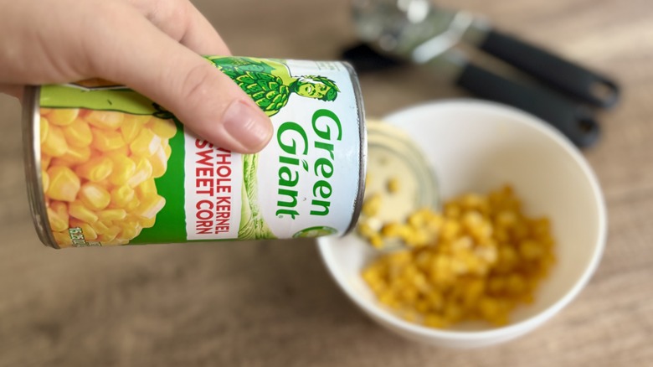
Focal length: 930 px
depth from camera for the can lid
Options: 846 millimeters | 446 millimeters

446 millimeters

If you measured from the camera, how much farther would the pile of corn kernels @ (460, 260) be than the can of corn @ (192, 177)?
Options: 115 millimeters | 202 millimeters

115 millimeters

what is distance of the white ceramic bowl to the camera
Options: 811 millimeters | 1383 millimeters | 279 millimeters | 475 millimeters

475 millimeters

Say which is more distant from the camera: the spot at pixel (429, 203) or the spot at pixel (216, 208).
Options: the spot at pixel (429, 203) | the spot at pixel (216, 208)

the spot at pixel (429, 203)

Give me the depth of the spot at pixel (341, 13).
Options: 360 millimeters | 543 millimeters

543 millimeters

